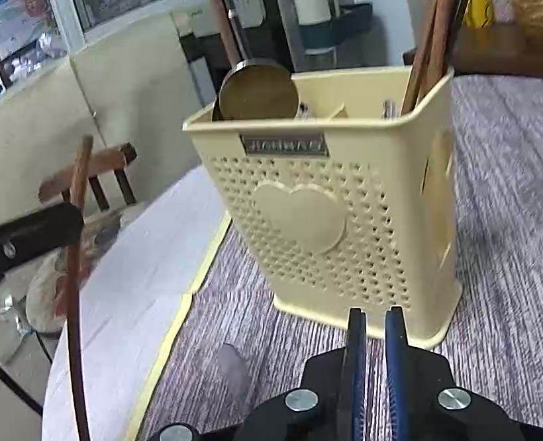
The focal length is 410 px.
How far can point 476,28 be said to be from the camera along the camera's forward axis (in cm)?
88.1

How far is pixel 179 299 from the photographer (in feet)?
1.17

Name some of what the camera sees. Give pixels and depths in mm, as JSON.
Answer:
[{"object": "blurred grey spoon", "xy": [234, 371], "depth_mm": 272}, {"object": "holder", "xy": [332, 198], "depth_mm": 194}]

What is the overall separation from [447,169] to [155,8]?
1.05 m

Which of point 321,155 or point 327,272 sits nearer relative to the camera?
point 321,155

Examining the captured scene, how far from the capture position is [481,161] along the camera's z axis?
0.37 m

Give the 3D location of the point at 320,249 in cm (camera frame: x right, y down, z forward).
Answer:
(2.7, 1.6, 22.7)

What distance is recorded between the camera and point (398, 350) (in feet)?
0.32

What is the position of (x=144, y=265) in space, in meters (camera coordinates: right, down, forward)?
(-0.140, 0.048, 0.425)

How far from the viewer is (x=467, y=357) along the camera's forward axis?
21.4cm

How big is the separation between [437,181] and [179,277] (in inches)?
10.68

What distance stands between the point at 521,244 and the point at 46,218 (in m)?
0.30

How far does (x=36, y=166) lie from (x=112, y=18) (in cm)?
42.4

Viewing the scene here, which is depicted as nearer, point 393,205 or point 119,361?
point 393,205

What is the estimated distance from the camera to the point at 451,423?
0.07 meters

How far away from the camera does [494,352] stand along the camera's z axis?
0.682ft

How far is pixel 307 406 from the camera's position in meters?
0.08

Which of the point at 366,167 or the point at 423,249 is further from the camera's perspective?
the point at 423,249
